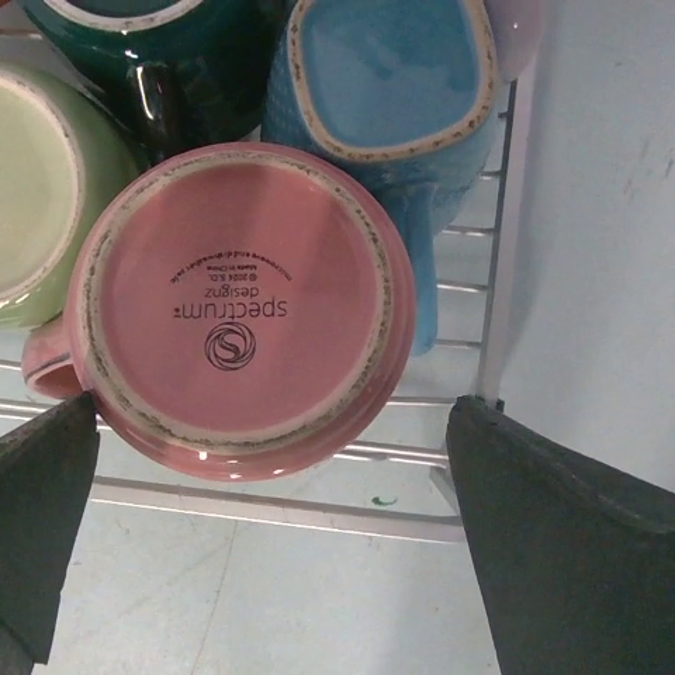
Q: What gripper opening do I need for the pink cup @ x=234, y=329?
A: 7.3 cm
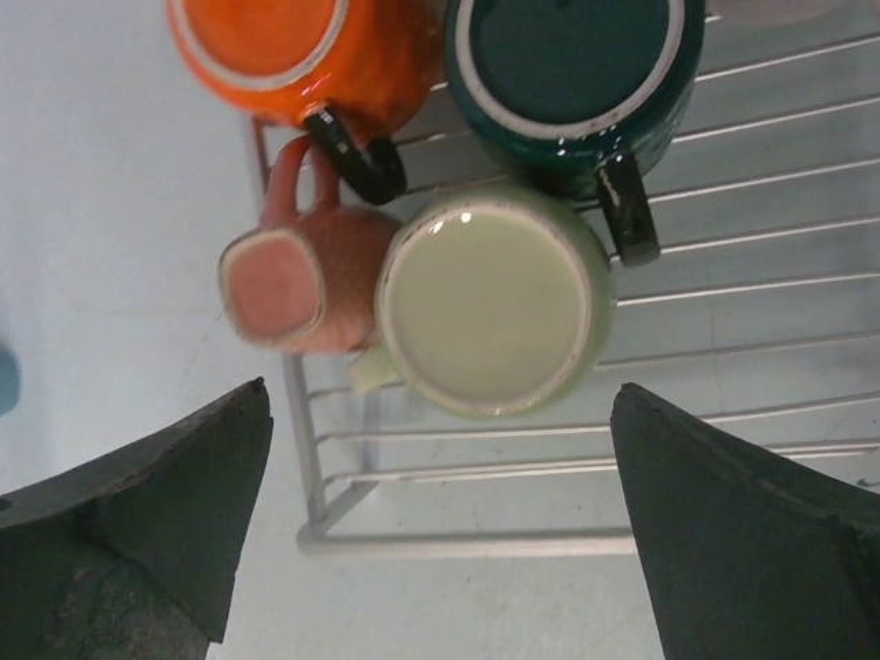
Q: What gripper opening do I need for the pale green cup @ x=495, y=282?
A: 7.8 cm
